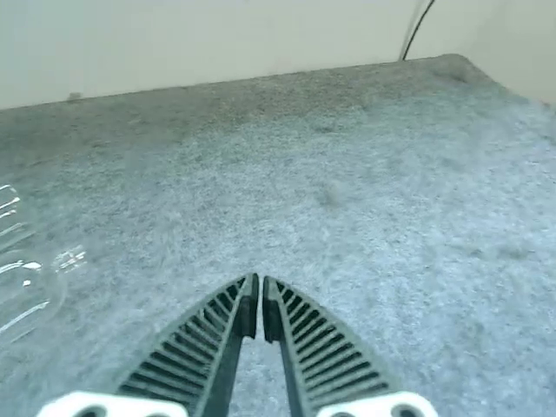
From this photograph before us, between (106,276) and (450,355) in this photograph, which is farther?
(106,276)

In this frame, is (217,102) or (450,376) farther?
(217,102)

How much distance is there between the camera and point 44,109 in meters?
0.376

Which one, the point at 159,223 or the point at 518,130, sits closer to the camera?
the point at 159,223

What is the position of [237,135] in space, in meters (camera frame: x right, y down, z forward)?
(-0.046, -0.067, 0.358)

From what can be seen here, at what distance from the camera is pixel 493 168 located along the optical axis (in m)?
0.339

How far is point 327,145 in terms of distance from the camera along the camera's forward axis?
1.158ft

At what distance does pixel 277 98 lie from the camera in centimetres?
41.5

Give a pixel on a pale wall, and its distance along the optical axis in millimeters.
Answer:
(216, 35), 407 millimeters

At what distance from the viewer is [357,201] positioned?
299 millimetres

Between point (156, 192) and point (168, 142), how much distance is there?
6.8cm

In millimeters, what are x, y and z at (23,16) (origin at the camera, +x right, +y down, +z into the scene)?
(-228, -165, 335)

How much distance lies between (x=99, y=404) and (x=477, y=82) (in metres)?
0.510

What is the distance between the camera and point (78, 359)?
19.8 cm

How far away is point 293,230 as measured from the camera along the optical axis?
0.272m

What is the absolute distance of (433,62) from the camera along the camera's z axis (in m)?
0.507

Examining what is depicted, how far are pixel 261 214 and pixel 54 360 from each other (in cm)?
14.9

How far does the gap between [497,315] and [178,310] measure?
0.600 feet
